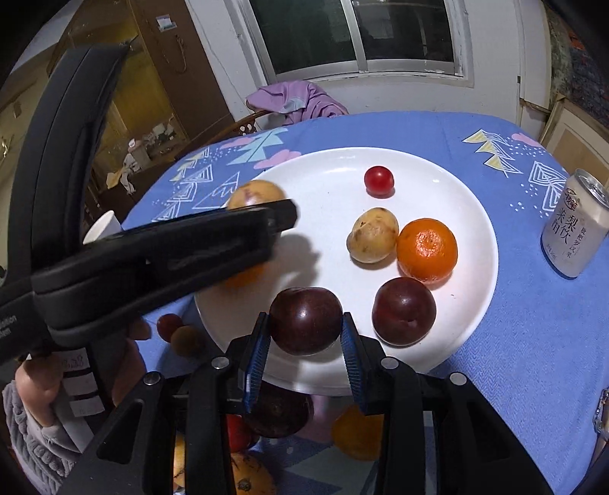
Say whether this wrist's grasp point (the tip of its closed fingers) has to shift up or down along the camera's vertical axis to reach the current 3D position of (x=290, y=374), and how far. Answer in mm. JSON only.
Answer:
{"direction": "down", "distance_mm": 31}

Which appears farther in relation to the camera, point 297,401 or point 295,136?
point 295,136

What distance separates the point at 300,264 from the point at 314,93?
35.92 inches

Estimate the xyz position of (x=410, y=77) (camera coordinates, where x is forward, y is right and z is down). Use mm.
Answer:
(823, 523, -912)

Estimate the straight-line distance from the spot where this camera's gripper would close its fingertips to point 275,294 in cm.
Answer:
6.5

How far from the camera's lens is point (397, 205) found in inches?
8.58

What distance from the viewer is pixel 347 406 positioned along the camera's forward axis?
12.8cm

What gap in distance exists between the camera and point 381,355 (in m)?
0.083

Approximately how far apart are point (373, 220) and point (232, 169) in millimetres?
311

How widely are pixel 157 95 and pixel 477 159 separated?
1.300m

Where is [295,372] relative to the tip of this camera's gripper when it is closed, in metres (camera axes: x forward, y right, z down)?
(0.001, -0.007, 0.031)

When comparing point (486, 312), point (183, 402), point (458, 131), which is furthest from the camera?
point (458, 131)

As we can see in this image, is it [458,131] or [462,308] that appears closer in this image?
[462,308]

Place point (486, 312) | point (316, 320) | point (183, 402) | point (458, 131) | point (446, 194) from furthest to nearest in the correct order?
point (458, 131) → point (446, 194) → point (486, 312) → point (316, 320) → point (183, 402)

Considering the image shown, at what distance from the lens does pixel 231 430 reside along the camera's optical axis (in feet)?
0.361

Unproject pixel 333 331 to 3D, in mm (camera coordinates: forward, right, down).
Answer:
(114, 14, 36)

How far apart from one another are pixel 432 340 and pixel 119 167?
201.6 cm

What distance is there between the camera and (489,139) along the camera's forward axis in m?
0.260

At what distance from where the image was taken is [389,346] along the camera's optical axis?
0.446 feet

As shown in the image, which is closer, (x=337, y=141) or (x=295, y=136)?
(x=337, y=141)

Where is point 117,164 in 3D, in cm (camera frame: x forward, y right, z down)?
(124.5, -144.9, -72.8)

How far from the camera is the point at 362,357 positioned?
0.272ft

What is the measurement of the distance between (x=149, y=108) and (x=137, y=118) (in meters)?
0.191

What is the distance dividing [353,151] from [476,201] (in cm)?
15.2

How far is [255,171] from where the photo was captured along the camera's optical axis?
0.352 m

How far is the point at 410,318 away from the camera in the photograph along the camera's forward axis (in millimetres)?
115

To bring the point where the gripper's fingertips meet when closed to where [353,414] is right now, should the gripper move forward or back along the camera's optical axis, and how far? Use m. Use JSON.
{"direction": "back", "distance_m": 0.028}
